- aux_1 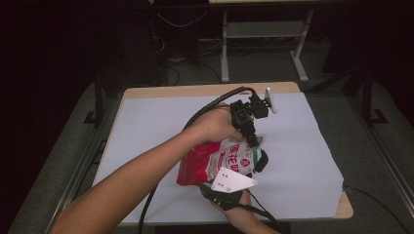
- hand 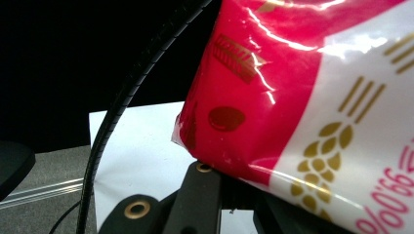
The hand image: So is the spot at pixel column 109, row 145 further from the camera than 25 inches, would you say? no
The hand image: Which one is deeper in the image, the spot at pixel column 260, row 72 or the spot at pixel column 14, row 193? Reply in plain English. My answer is the spot at pixel column 14, row 193.
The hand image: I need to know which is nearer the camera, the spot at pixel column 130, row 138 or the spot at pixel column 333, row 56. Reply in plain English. That's the spot at pixel column 333, row 56.
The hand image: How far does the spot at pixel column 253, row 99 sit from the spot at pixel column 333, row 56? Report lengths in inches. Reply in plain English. Around 1 inch.
